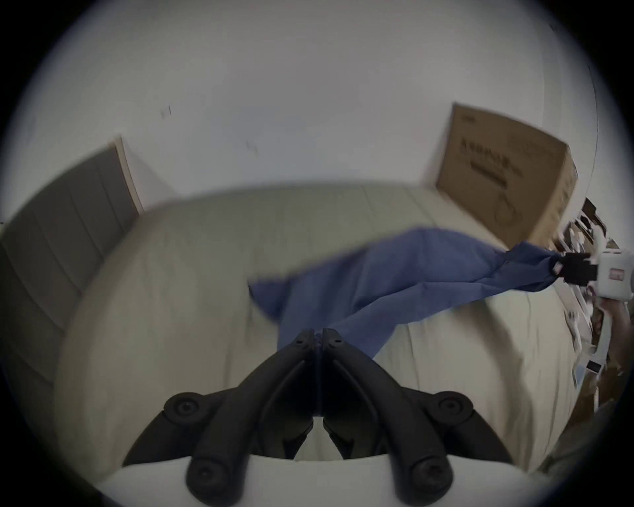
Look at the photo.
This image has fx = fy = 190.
Which is the far one, the spot at pixel x=395, y=219 or the spot at pixel x=245, y=190? The spot at pixel x=245, y=190
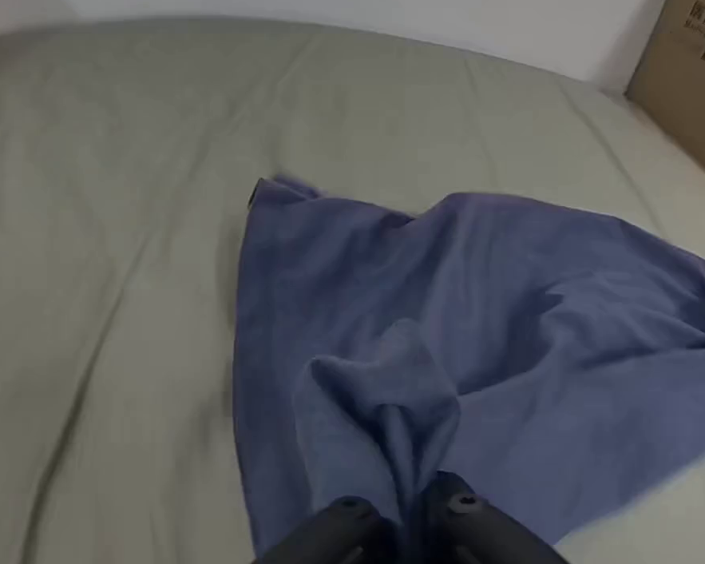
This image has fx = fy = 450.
Which is the far one, the blue shirt at pixel x=476, y=330 or the spot at pixel x=594, y=106? The spot at pixel x=594, y=106
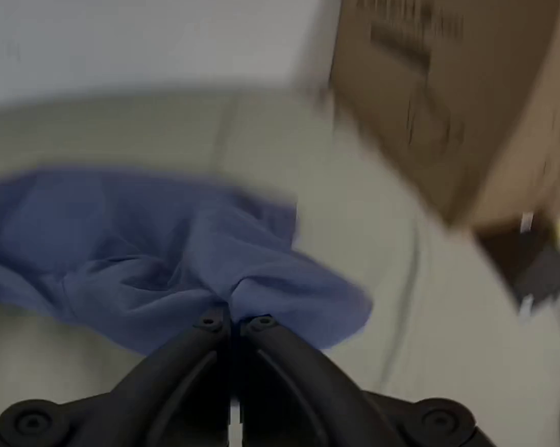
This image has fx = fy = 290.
Which is the far one, the spot at pixel x=413, y=344 or the spot at pixel x=200, y=49? The spot at pixel x=200, y=49
